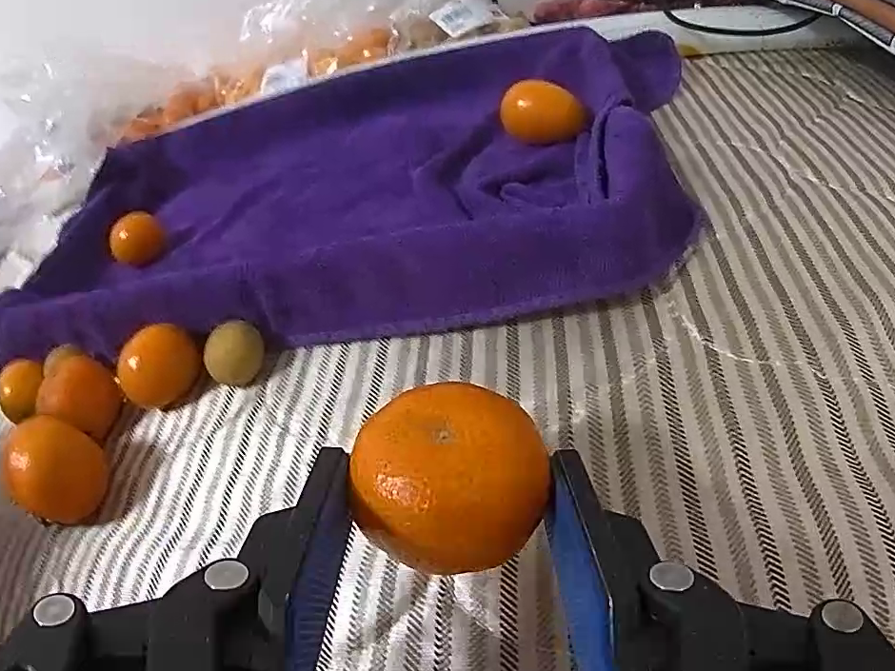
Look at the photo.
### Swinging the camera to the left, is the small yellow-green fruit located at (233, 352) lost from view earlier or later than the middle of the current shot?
later

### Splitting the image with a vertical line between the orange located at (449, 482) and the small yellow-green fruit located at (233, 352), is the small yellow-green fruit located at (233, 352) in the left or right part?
left

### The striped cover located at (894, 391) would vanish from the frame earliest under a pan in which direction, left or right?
left

